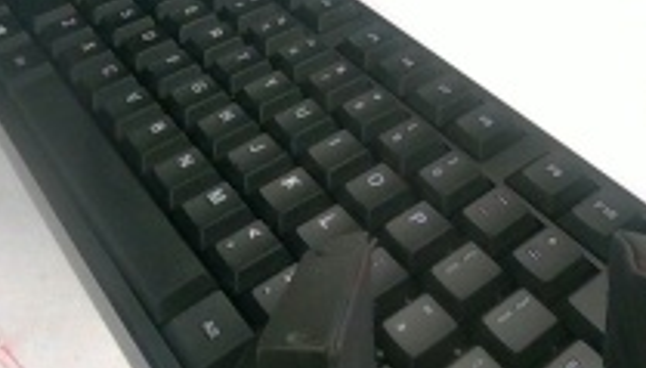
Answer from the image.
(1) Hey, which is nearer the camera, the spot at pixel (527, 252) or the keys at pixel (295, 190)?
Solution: spot at pixel (527, 252)
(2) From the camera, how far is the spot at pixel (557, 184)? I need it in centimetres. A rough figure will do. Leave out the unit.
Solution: 18
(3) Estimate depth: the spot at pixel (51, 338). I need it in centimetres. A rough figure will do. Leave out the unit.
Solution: 19
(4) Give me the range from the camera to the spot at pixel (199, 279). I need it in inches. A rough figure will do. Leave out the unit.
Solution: 7
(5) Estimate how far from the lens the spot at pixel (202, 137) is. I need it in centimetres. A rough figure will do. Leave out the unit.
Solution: 21
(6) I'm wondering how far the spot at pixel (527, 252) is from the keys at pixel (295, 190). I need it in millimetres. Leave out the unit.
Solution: 66
